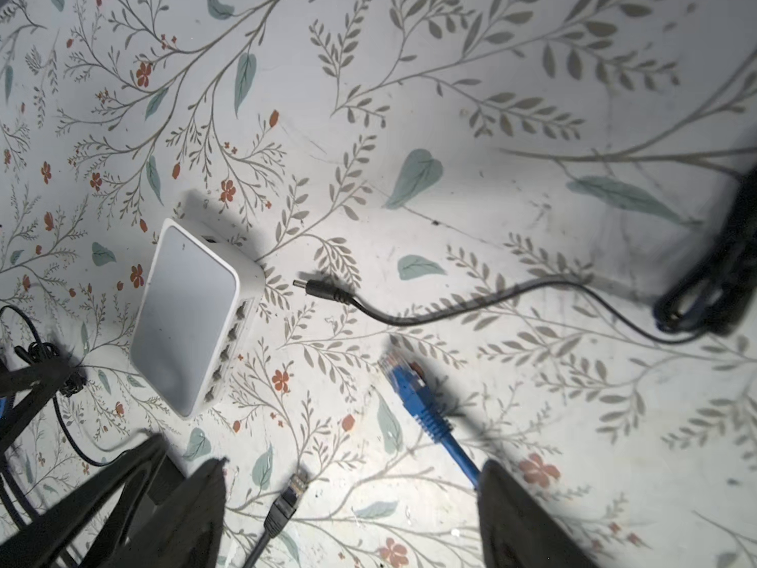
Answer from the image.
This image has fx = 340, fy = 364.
### If an outpainting tool extended the scene outward past the black barrel plug at (x=322, y=291), away from the white switch at (x=192, y=312), which border would grow, right or left?
Right.

### Which edge of the white switch at (x=192, y=312), right or left as the camera sees it, should a person grab to hold it at the end farthest from the gripper?
Left.

### Scanning this photo from top to bottom, which of the white switch at (x=192, y=312) or the black network plug at (x=288, y=500) do you reach last?
The black network plug.

